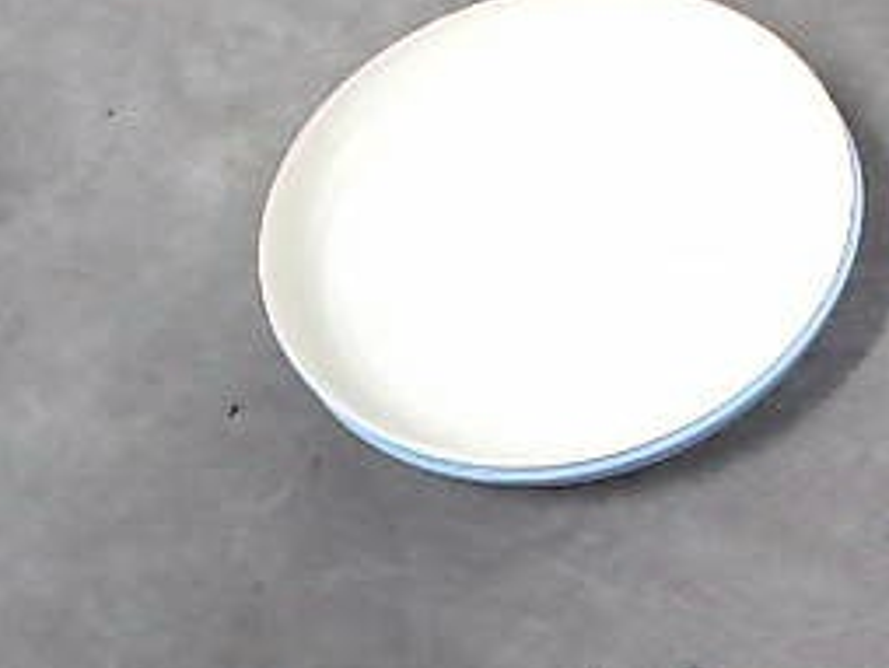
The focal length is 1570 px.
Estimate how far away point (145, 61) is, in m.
0.67
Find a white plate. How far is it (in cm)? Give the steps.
Pixel: (561, 232)
Opposite edges: (296, 366), (828, 100)
Apparent span = √((828 - 296)² + (366 - 100)²) = 595 px
Physical span ≈ 19.7 cm
Depth = focal length · physical span / apparent span = 1570 · 19.7 / 595 = 52.0 cm
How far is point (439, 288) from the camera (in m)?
0.54
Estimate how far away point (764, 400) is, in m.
0.50
